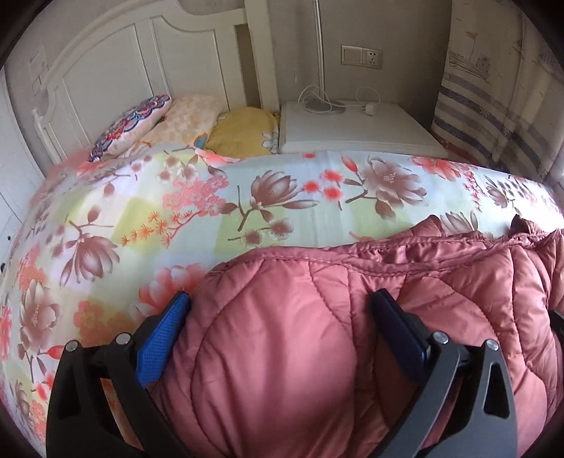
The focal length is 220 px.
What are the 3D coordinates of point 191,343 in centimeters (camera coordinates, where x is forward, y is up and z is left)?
(8.9, -5.4, 4.3)

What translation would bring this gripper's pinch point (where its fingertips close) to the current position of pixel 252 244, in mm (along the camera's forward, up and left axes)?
(41, 25, 23)

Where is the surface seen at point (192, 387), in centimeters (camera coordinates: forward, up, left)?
(7.4, -7.0, 4.0)

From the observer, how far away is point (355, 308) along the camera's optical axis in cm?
10.1

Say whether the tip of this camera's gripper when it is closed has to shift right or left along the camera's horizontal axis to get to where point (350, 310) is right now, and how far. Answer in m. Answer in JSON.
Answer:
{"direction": "right", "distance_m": 0.035}

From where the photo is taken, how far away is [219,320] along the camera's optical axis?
0.305 ft

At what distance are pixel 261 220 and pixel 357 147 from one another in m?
0.437

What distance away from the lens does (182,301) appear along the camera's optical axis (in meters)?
0.102

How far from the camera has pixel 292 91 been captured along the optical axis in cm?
72.8

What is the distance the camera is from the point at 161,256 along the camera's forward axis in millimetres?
168

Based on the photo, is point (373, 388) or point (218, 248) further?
point (218, 248)

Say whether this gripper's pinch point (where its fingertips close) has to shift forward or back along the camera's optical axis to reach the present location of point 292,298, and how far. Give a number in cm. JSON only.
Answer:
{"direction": "back", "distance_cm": 3.2}

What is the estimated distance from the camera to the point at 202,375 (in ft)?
0.254

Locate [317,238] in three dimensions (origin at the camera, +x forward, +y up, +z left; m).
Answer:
(0.169, -0.005, -0.028)

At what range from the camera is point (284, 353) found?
8.3 cm

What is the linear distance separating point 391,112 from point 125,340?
0.915 meters

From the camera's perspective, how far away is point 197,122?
593mm

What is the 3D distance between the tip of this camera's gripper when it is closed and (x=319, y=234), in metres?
0.061

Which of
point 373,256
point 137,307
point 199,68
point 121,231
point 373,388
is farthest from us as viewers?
point 199,68

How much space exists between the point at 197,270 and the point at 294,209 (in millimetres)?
96

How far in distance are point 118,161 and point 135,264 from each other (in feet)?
0.509

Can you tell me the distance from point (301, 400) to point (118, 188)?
0.244 meters

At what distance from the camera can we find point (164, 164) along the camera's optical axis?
8.56 inches

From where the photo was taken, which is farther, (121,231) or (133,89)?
(133,89)

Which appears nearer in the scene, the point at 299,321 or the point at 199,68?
the point at 299,321

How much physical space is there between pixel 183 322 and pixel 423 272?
0.447 ft

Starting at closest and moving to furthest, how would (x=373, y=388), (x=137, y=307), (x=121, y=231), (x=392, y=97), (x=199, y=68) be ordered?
(x=373, y=388), (x=137, y=307), (x=121, y=231), (x=199, y=68), (x=392, y=97)
